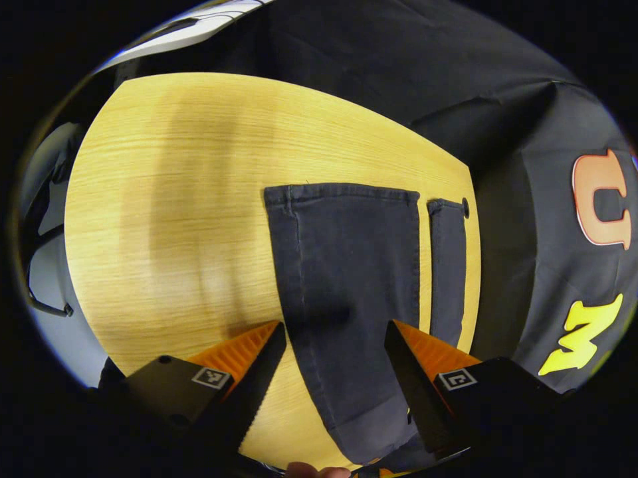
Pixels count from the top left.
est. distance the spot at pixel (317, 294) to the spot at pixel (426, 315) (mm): 204
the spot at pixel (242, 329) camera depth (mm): 119
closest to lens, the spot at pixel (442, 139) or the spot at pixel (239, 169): spot at pixel (239, 169)
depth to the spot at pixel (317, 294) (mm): 149
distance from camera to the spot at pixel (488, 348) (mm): 435
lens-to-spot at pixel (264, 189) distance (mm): 133
